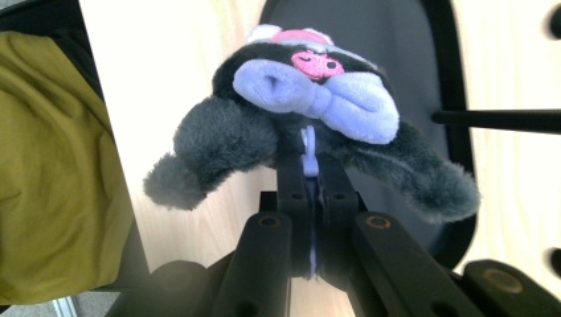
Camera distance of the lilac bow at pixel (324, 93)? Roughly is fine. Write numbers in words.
nine centimetres

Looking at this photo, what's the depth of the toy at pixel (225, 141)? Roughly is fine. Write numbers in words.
ten centimetres

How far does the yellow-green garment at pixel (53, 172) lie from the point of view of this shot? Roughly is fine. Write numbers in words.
thirty-three centimetres

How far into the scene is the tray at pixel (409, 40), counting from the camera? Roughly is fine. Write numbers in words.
twenty-four centimetres

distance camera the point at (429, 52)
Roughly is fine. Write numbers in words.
twenty-four centimetres

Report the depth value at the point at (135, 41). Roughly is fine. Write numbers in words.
twenty-seven centimetres

